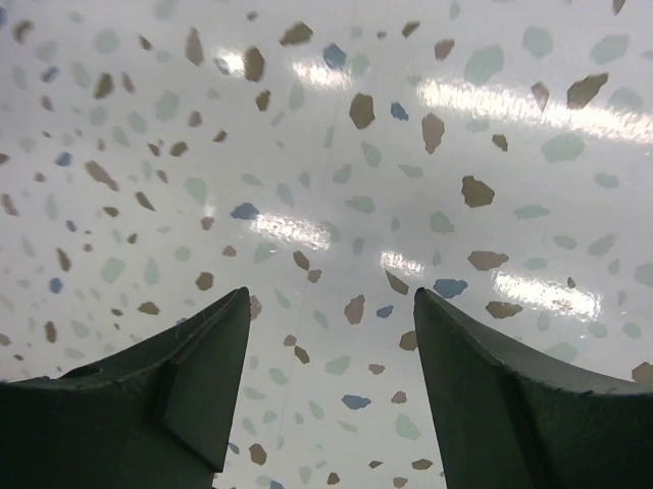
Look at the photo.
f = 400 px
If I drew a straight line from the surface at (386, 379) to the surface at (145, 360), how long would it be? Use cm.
Best guess: 20.2 cm.
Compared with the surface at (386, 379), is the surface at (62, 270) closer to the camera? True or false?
False
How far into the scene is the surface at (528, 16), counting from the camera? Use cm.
19.3 cm or so.
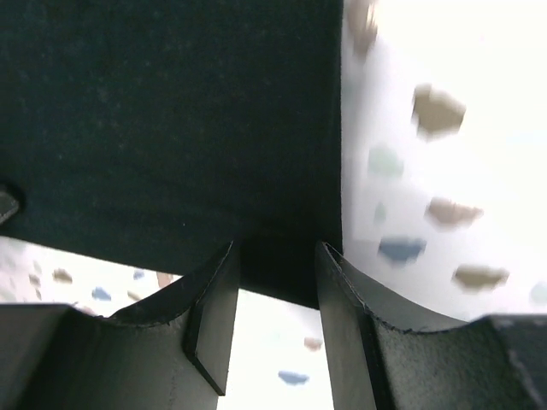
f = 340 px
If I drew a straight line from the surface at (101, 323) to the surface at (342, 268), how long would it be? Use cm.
Best guess: 8.1 cm.
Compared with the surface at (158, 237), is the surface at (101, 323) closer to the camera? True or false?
True
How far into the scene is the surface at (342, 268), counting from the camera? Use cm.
10.9 cm or so.
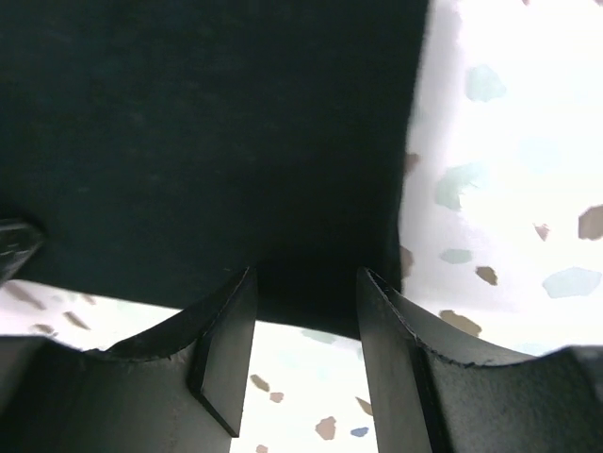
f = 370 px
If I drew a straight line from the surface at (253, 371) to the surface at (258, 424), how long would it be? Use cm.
Best guess: 4.3 cm.
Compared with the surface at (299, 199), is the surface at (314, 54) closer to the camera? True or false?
True
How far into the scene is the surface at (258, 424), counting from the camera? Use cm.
22.3 cm or so.
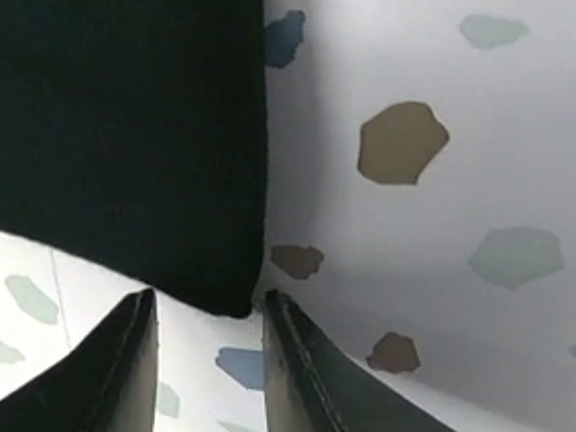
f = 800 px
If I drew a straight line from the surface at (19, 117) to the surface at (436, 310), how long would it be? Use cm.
Best guess: 8.3 cm.
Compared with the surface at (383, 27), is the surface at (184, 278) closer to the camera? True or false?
False
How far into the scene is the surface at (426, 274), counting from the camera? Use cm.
13.4 cm or so.
